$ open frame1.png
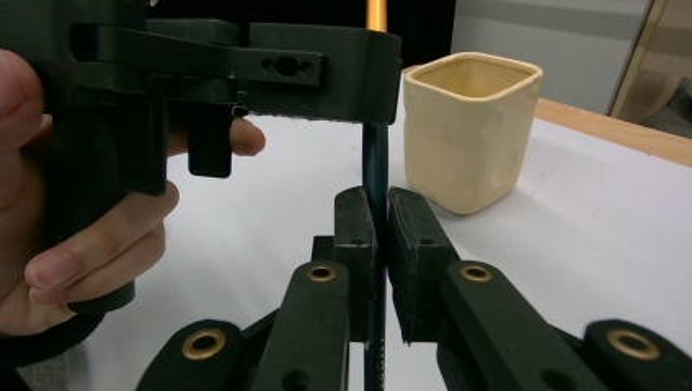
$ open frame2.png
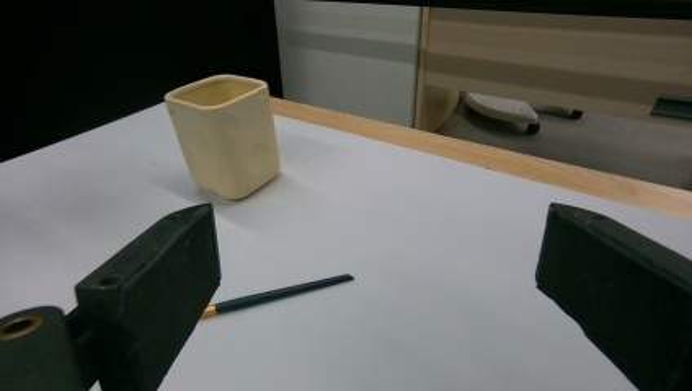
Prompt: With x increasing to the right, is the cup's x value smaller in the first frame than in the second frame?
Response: no

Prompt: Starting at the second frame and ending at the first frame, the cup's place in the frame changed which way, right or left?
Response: right

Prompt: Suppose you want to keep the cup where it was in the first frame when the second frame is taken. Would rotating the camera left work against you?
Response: no

